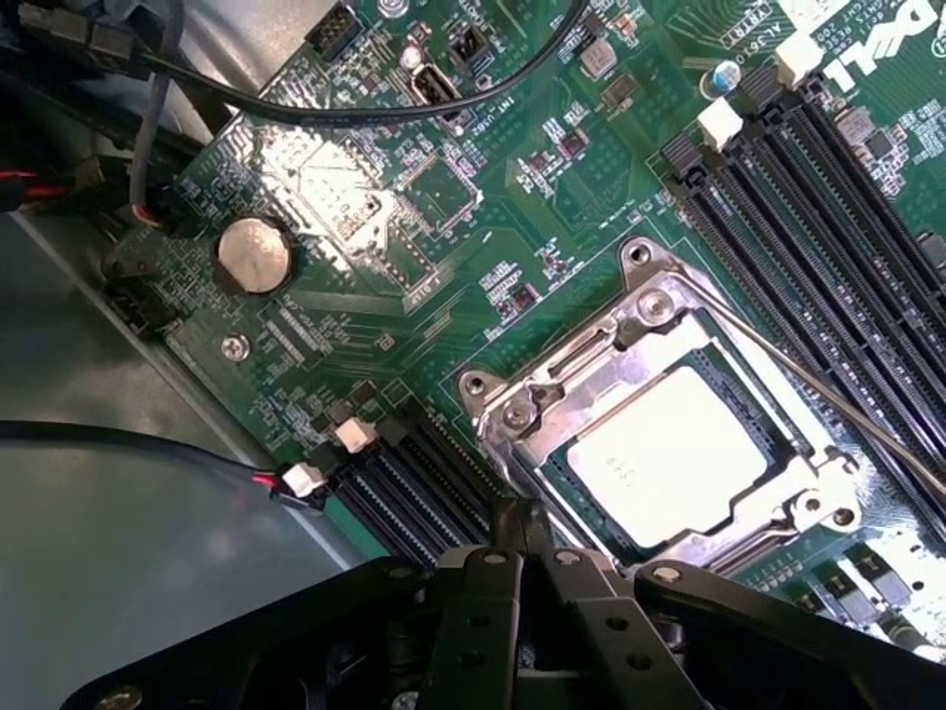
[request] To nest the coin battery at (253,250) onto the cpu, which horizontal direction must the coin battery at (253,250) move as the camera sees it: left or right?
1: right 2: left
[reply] 1
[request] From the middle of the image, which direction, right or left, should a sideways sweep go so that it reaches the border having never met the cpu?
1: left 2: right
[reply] 1
